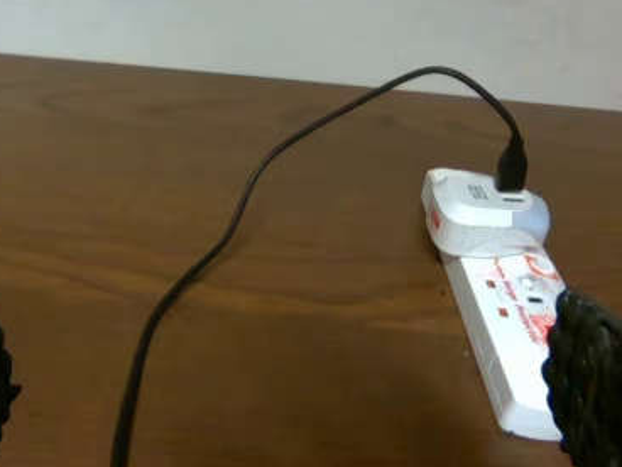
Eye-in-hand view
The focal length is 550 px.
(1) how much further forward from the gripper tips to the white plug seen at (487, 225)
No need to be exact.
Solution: approximately 8 inches
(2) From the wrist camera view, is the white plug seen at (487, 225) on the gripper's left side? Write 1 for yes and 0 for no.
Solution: 0
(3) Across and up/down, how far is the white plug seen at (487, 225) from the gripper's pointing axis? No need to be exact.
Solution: right: 5 inches, down: 4 inches
